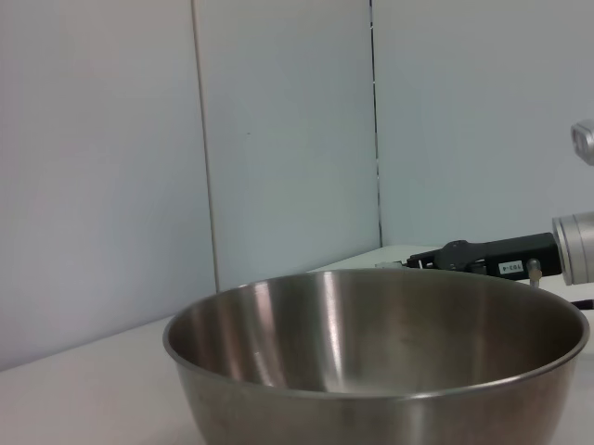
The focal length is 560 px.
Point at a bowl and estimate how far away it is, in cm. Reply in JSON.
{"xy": [371, 362], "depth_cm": 40.4}
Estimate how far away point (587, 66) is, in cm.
74.5
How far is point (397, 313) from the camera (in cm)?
40.8
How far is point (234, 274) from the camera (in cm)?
72.5
